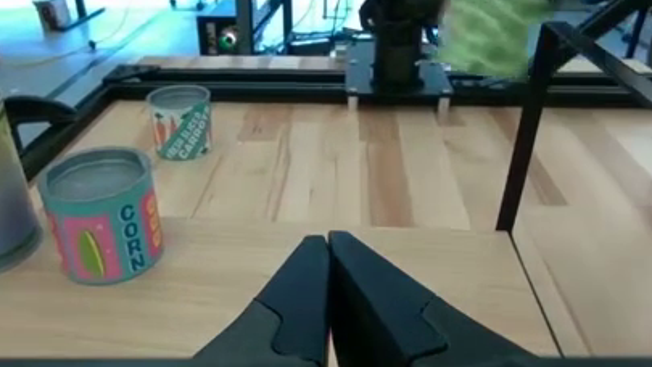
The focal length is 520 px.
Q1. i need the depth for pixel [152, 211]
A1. roughly 30.3 centimetres

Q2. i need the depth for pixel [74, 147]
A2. roughly 53.1 centimetres

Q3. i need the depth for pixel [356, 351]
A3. roughly 8.3 centimetres

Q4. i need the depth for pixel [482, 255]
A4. roughly 33.0 centimetres

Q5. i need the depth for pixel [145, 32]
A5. roughly 359.1 centimetres

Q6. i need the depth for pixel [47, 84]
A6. roughly 276.0 centimetres

